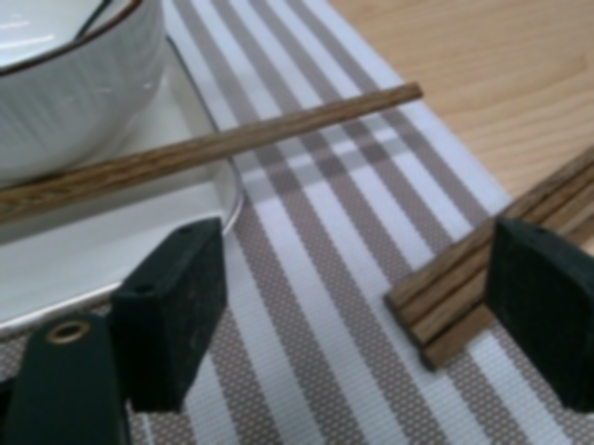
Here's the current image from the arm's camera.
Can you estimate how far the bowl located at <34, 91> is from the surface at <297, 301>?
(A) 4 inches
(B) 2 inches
(A)
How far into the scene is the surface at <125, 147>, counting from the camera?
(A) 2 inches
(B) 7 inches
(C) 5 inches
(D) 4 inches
(B)
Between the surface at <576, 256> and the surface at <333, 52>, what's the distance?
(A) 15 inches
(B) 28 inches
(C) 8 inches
(C)
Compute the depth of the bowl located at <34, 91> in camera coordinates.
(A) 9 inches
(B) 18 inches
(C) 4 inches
(C)
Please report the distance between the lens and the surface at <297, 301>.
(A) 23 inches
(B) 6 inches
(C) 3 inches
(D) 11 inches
(B)
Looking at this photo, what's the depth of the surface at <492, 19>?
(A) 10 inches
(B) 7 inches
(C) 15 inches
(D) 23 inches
(A)
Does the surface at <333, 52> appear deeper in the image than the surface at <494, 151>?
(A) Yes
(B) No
(A)
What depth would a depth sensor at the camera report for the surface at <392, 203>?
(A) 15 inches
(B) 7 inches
(B)
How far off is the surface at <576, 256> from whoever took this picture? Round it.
3 inches
